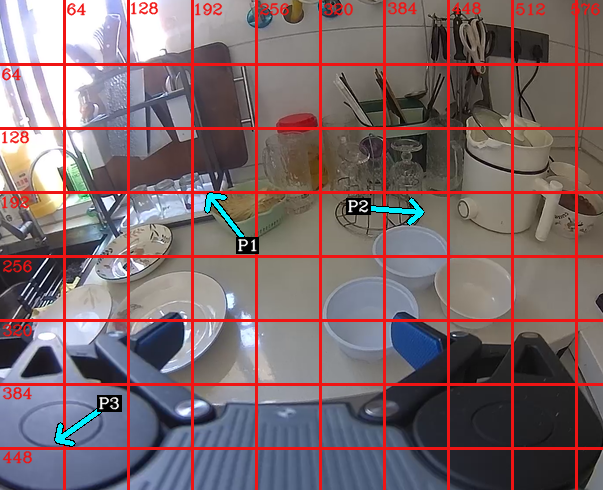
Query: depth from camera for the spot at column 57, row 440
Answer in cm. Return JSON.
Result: {"value_cm": 3.6}
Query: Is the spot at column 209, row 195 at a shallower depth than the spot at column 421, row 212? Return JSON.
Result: {"value": false}
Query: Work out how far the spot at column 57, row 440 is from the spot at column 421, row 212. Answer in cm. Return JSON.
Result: {"value_cm": 63.2}
